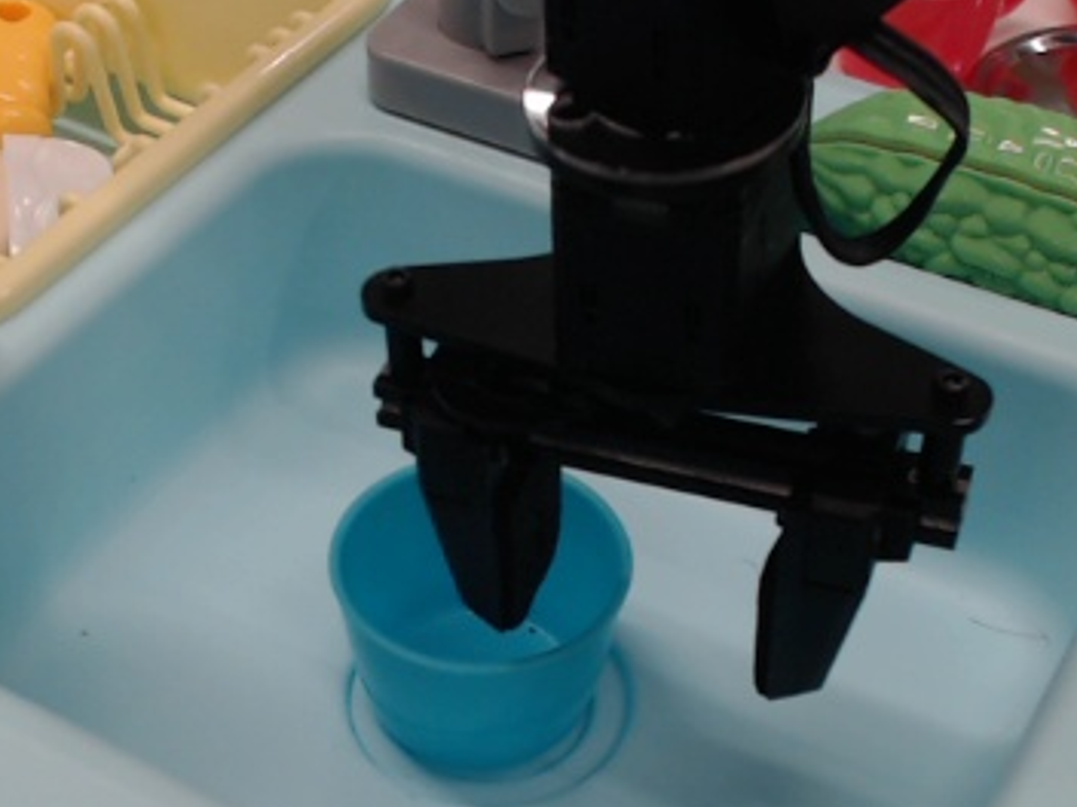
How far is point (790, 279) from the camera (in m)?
0.303
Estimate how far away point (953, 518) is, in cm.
29.1
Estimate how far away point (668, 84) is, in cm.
24.6
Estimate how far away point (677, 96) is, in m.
0.246
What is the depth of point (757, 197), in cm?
26.8
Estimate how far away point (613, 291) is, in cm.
27.7
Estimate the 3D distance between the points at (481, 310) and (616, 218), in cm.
4.0
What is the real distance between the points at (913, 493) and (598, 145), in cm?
8.0
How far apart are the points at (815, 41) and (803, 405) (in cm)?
5.9
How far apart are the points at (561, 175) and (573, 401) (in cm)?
5.4
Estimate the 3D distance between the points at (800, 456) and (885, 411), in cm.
2.3
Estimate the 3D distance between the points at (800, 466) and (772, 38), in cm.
7.7
